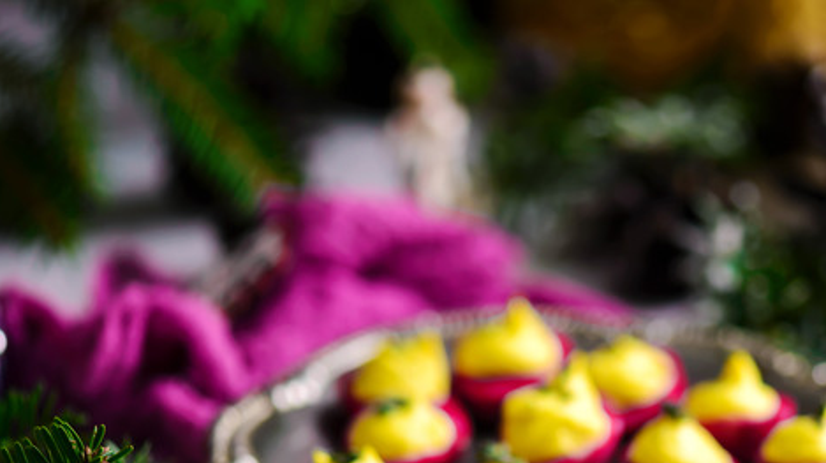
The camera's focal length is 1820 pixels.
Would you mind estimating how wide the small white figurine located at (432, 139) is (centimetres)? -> The real-world width of the small white figurine located at (432, 139) is close to 3.8 cm.
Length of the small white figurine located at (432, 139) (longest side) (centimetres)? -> The overall length of the small white figurine located at (432, 139) works out to 7.1 cm.
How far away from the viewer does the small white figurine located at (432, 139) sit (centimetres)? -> The range from the camera to the small white figurine located at (432, 139) is 90.6 cm.
